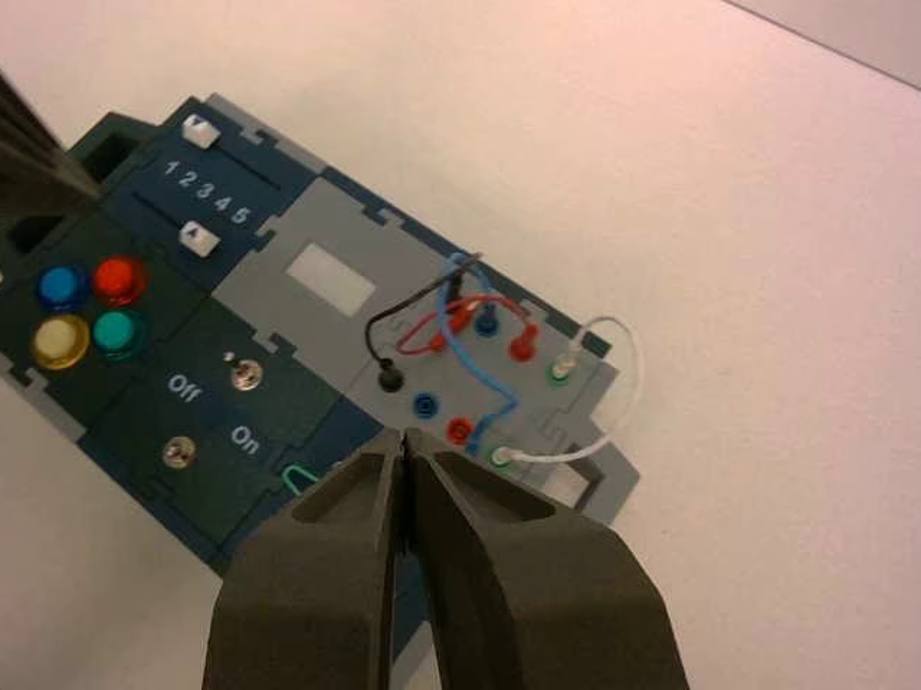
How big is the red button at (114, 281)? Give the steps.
Physical size: about 2.9 cm
Edges: (92, 281), (144, 281)
Apparent size = 144 - 92 = 52 px
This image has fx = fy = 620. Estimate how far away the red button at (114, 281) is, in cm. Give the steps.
Distance from the camera = focal length * physical size / apparent size = 620 * 2.9 / 52 = 34.6 cm
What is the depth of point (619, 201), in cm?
45.0
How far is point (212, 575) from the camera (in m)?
0.38
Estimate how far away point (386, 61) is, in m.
0.51
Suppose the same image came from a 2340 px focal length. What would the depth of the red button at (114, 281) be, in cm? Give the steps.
Distance from the camera = focal length * physical size / apparent size = 2340 * 2.9 / 52 = 130.5 cm
